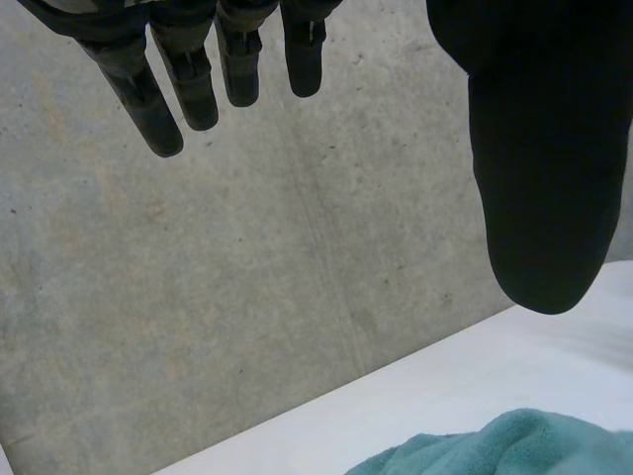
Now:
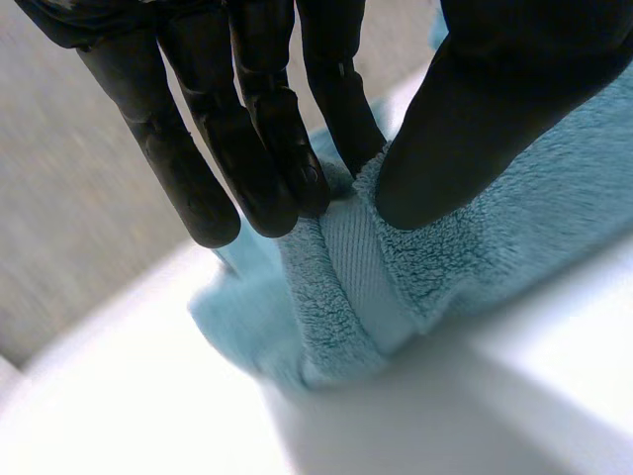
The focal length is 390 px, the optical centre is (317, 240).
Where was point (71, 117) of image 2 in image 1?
[185, 297]
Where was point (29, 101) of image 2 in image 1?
[157, 278]
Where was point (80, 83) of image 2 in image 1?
[203, 271]
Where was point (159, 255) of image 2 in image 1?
[213, 439]
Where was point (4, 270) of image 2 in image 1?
[72, 421]
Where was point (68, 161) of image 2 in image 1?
[167, 334]
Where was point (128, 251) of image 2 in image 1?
[186, 428]
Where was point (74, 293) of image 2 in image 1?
[122, 458]
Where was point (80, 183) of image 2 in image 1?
[169, 355]
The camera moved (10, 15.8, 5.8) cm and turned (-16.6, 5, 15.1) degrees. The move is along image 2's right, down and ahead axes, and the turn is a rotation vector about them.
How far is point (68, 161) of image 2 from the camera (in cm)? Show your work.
Match in image 1: (167, 334)
Lens distortion: small
With the camera's turn undone = (167, 334) rotated by (16.6, -5, -15.1) degrees = (149, 262)
Disparity in y = 262 - 161 = 101 px
Pixels from centre = 262 - 240 = 22 px
Depth = (focal length * move down - pixels from centre * move ahead) / disparity = (390 * 15.8 - 22 * 5.8) / 101 = (6162 - 127.6) / 101 = 6034.4 / 101 = 59.7 cm
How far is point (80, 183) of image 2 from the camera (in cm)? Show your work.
Match in image 1: (169, 355)
Lens distortion: small
With the camera's turn undone = (169, 355) rotated by (16.6, -5, -15.1) degrees = (159, 280)
Disparity in y = 280 - 183 = 97 px
Pixels from centre = 280 - 240 = 40 px
Depth = (focal length * move down - pixels from centre * move ahead) / disparity = (390 * 15.8 - 40 * 5.8) / 97 = (6162 - 232) / 97 = 5930 / 97 = 61.1 cm
